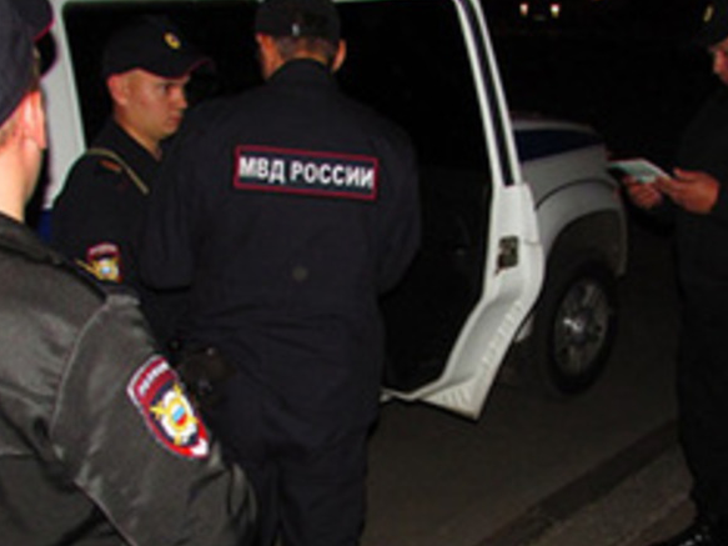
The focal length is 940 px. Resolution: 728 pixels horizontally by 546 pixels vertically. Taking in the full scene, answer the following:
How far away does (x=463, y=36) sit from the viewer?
146 inches

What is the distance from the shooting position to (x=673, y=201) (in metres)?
3.39

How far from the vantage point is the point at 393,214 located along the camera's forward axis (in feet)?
9.03

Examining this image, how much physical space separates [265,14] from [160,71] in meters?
0.54

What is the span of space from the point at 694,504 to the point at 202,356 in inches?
94.6

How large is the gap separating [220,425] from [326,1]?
127 cm

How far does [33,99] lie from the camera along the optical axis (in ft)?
4.89

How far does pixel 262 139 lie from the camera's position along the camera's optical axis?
2.57m

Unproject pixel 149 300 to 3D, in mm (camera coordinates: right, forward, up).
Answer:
(-691, 3055, -88)

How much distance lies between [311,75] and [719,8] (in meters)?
1.47

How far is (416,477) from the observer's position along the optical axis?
436 cm

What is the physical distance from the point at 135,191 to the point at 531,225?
1668 millimetres

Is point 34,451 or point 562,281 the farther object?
point 562,281

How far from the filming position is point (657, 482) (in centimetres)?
422

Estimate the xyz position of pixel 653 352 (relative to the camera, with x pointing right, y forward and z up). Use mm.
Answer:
(1802, 5810, -496)

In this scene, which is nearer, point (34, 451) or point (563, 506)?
point (34, 451)

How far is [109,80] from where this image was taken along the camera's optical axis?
10.3ft

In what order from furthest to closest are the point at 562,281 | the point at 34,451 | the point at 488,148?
the point at 562,281 → the point at 488,148 → the point at 34,451

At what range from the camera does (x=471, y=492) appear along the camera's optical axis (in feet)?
13.8

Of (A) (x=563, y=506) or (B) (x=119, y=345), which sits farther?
(A) (x=563, y=506)

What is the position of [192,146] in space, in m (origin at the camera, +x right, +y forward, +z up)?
(-0.48, 2.63, 0.35)

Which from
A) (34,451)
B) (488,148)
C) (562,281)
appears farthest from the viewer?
(562,281)

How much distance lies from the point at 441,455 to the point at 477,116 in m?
1.65
